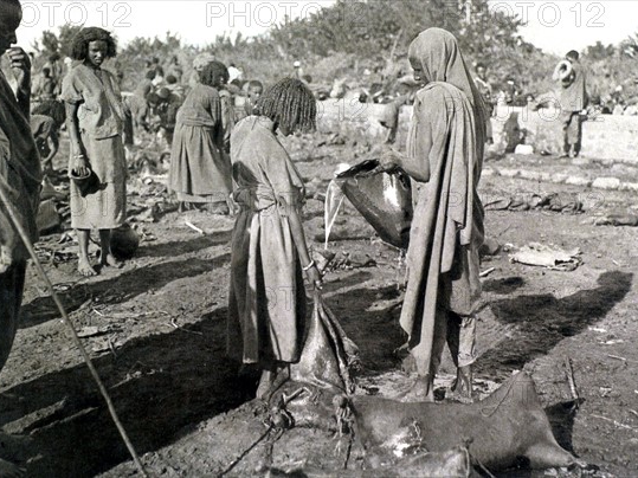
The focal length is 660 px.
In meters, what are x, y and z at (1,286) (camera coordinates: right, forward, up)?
(-1.55, 3.22, -0.23)

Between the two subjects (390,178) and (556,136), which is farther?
(556,136)

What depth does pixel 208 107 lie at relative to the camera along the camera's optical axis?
885 cm

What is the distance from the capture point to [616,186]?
1087cm

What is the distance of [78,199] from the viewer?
6.56m

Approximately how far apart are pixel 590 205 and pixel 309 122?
727cm

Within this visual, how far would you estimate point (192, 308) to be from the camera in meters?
5.90

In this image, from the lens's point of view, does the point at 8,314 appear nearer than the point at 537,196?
Yes

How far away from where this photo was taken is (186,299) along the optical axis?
6.12m

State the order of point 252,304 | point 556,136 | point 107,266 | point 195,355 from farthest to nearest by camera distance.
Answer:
point 556,136
point 107,266
point 195,355
point 252,304

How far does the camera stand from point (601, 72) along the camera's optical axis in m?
21.2

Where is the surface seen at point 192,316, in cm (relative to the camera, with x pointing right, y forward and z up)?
(-109, 569, -67)

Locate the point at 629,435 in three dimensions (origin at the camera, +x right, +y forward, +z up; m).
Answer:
(1.78, 3.78, -1.13)

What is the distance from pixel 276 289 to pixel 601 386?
7.59 ft

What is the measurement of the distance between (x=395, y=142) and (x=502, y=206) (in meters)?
6.28

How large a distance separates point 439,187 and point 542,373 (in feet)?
5.54

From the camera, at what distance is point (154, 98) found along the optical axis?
1577 centimetres

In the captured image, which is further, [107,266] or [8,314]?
[107,266]

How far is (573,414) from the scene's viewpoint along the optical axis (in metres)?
4.00

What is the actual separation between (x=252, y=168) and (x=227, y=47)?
31.4 meters

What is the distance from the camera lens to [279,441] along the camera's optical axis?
364 cm

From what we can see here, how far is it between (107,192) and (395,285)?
119 inches

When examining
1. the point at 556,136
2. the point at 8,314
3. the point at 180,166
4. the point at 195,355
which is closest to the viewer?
the point at 8,314
